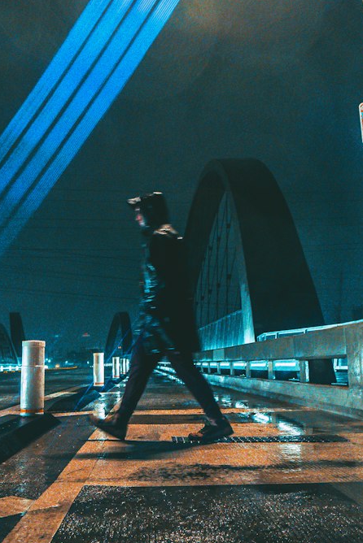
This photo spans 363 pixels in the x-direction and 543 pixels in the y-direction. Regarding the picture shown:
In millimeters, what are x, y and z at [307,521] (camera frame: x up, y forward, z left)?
(-1041, 3119, -520)

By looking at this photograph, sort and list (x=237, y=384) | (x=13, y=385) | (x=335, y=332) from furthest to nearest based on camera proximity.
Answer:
(x=13, y=385) > (x=237, y=384) > (x=335, y=332)

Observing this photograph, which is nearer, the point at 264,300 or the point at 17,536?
the point at 17,536

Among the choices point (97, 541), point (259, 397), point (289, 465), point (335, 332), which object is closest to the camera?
point (97, 541)

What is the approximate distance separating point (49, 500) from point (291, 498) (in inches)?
47.1

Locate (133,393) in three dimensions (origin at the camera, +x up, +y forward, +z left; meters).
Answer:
(-0.98, 5.86, 0.39)

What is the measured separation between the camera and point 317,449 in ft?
17.9

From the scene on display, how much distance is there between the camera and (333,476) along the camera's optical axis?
4.25 m

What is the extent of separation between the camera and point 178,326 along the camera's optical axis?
5.84 m

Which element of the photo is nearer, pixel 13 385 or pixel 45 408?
pixel 45 408

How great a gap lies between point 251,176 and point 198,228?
37.9 ft

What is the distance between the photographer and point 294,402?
11.5 m

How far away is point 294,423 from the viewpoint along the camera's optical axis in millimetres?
7764

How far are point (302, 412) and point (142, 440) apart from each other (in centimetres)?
366

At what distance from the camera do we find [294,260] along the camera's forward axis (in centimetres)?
2733

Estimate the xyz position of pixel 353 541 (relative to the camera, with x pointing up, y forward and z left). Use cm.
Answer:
(-100, 278, -63)

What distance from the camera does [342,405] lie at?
833 centimetres

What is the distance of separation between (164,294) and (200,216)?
35200 mm

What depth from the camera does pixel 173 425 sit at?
762cm

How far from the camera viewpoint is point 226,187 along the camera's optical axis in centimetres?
3085

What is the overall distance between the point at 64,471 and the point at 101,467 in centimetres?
25

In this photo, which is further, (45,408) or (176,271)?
(45,408)

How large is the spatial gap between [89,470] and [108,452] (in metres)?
0.87
